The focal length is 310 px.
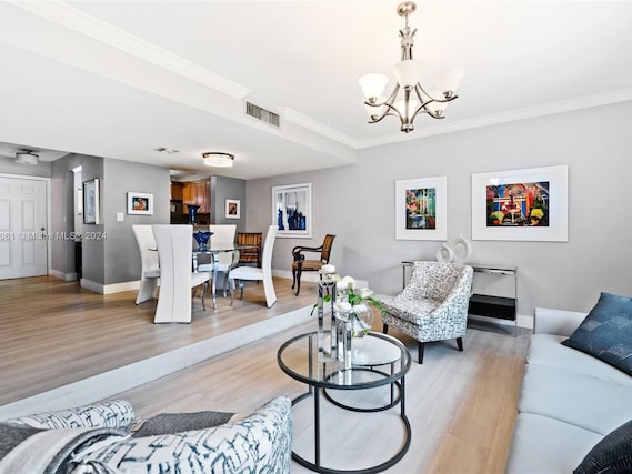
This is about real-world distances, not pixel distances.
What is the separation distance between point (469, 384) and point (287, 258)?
431cm

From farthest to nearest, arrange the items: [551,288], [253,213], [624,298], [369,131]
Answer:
[253,213], [369,131], [551,288], [624,298]

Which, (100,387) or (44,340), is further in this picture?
(44,340)

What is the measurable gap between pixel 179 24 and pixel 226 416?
7.89ft

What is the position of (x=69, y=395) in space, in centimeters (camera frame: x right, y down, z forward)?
(-163, 105, 208)

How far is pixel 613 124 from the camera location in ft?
10.5

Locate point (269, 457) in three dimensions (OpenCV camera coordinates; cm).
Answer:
(-11, 53, 74)

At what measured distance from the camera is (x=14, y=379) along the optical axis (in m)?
2.15

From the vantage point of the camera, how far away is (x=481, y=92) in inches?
125

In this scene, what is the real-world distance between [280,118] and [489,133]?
2590 mm

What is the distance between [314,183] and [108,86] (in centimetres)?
370

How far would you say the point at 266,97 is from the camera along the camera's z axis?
10.8 ft

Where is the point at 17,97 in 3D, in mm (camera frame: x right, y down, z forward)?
(-2390, -1120, 2535)

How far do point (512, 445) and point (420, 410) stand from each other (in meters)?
0.93

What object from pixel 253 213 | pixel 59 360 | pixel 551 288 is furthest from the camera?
pixel 253 213

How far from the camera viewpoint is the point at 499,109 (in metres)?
3.59

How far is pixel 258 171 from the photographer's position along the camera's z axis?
231 inches

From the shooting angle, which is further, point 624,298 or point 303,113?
point 303,113

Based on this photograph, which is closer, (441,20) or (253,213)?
(441,20)

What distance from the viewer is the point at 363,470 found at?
61.0 inches

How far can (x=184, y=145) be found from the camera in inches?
160

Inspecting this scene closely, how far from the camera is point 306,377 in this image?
1.69m

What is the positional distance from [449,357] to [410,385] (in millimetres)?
714
